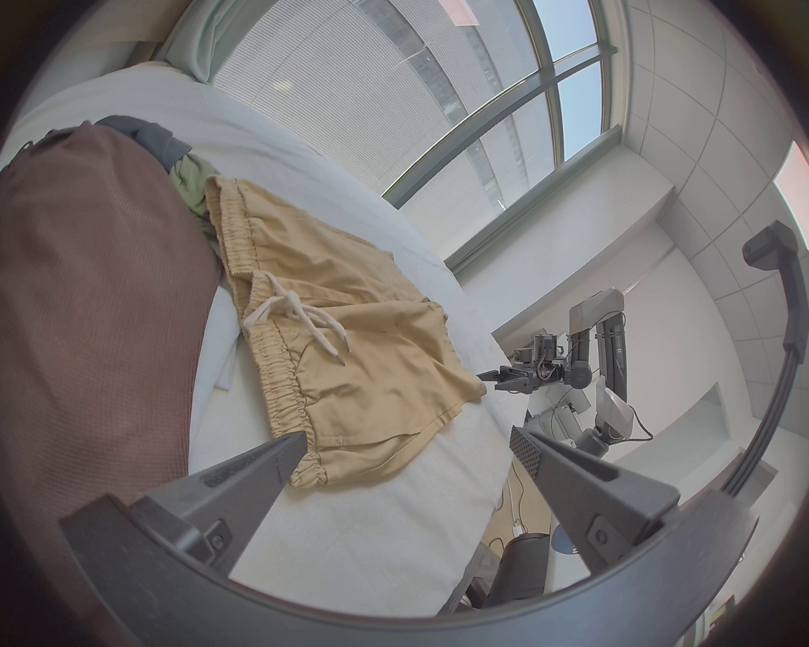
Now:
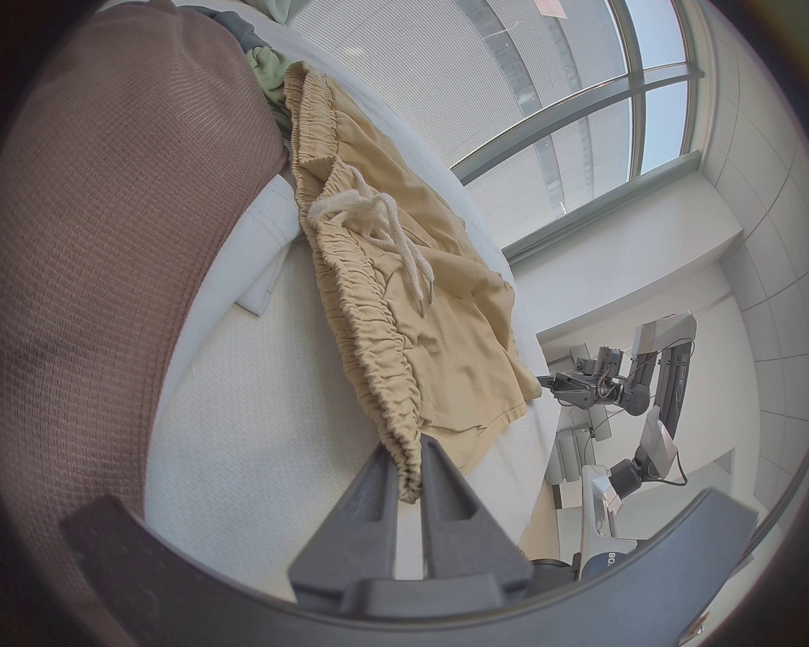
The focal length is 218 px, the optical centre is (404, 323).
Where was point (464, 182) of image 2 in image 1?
[400, 203]
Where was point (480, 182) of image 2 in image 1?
[418, 197]
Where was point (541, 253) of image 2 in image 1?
[486, 253]
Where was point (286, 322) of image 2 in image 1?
[245, 391]
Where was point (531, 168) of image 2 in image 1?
[465, 174]
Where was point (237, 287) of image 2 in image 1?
[212, 378]
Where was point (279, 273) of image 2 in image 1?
[235, 359]
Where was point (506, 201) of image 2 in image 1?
[444, 211]
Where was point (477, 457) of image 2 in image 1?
[405, 459]
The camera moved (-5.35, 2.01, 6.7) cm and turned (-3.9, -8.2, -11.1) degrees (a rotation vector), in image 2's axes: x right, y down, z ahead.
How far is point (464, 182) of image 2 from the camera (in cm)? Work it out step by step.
Match in image 1: (400, 203)
Lens distortion: too large to triangulate
Depth by eye ≈ 127.2 cm
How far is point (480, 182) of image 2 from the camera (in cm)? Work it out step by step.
Match in image 1: (418, 197)
Lens distortion: too large to triangulate
Depth by eye ≈ 130.9 cm
